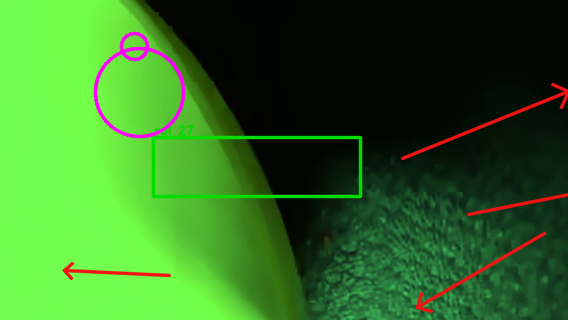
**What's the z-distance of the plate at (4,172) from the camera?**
131mm.

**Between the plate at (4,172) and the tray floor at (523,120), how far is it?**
116mm.

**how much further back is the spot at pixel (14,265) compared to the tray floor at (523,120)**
22mm.

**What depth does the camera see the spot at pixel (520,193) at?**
118mm.

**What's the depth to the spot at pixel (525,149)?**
116mm.

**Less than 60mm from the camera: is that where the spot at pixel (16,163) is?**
Nope.

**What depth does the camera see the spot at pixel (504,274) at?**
124mm.

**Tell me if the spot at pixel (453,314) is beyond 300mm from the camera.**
Nope.

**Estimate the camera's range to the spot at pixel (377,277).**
129mm.

